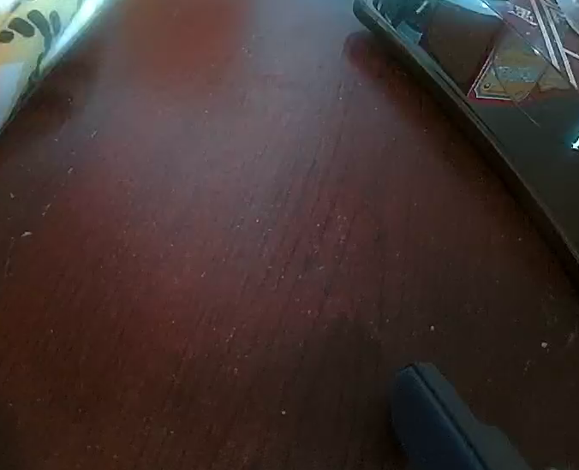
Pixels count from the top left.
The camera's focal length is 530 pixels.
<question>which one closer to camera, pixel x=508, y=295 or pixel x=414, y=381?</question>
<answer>pixel x=414, y=381</answer>
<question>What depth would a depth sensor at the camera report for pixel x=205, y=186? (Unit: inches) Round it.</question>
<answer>6in</answer>
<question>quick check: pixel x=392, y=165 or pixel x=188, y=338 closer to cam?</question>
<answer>pixel x=188, y=338</answer>
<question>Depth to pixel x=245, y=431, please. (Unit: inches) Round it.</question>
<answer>5in</answer>
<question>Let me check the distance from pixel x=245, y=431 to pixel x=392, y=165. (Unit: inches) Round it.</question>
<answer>4in</answer>
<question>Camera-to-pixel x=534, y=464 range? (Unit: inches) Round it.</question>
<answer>5in</answer>
